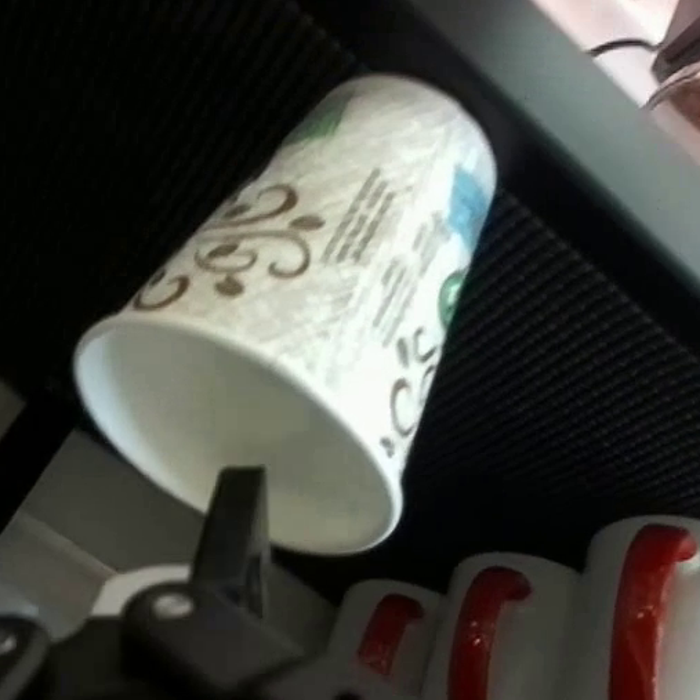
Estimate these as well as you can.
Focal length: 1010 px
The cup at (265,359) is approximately 7.2 centimetres in width.
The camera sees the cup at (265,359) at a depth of 21.5 centimetres.
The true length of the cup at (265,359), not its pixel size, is 12.6 centimetres.
